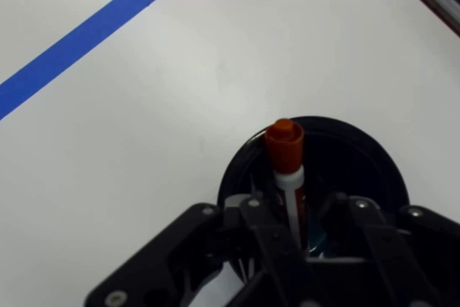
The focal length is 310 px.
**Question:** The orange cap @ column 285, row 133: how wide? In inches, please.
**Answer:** 0.7 in or so.

